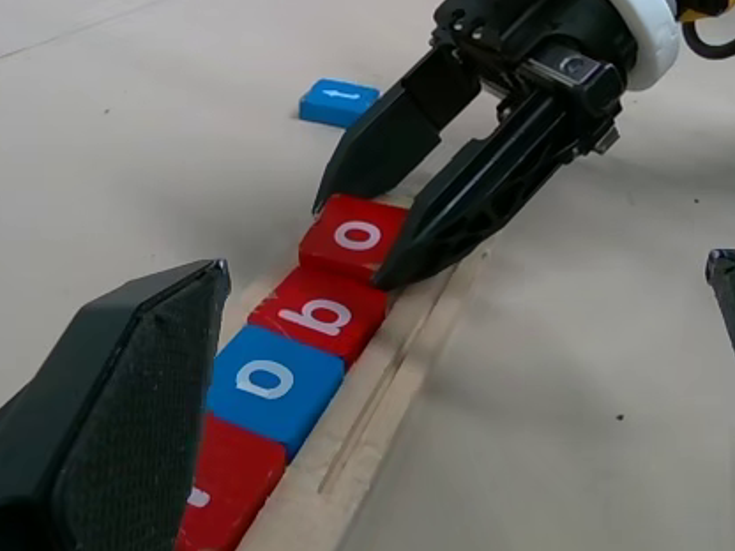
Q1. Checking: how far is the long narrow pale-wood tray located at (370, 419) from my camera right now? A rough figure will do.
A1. approx. 7 inches

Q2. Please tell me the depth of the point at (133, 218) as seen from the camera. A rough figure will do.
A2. approx. 10 inches

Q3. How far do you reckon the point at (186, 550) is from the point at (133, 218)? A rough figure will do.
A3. approx. 6 inches

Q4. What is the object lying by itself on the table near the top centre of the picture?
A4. It is a blue block with a white arrow on it.

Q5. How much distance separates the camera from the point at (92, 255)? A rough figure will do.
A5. approx. 9 inches

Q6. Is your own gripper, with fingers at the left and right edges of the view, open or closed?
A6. Open

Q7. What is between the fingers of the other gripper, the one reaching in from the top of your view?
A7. A red letter block

